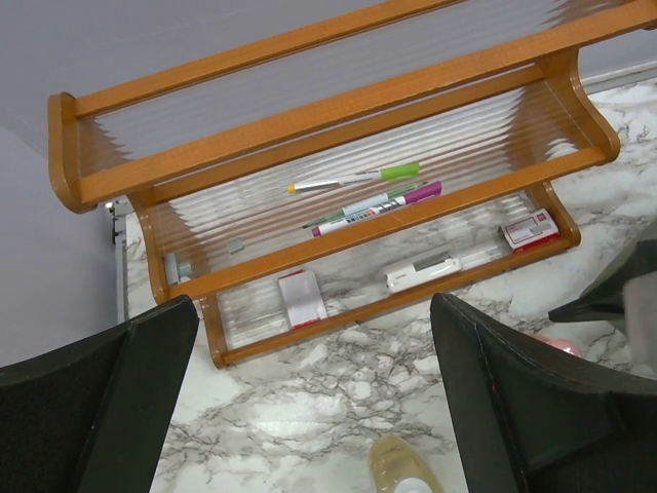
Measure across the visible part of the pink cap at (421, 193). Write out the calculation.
Real size ≈ 4.1 cm
Opposite edges: (404, 199), (441, 187)
Apparent size = sqrt((441 - 404)^2 + (199 - 187)^2) = 39 px
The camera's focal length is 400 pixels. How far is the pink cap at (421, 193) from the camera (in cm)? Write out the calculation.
Distance = focal length * real size / apparent size = 400 * 4.1 / 39 = 42.1 cm
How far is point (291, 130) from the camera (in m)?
0.296
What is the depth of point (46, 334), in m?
0.462
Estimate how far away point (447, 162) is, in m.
0.433
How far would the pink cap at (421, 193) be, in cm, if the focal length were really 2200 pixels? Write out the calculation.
Distance = focal length * real size / apparent size = 2200 * 4.1 / 39 = 231.3 cm
